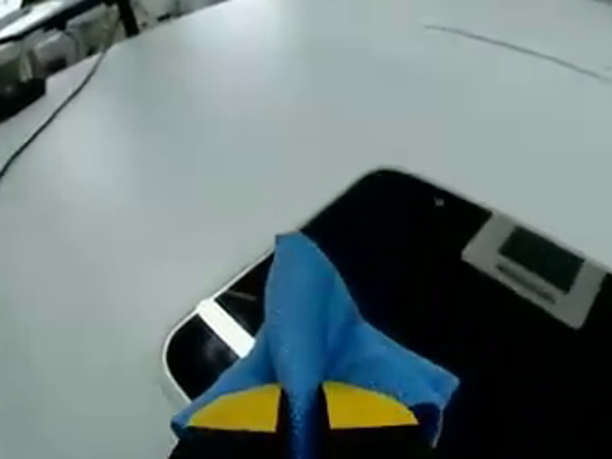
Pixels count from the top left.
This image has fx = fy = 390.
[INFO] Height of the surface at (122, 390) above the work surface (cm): 0.0
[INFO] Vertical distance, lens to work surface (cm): 13.7
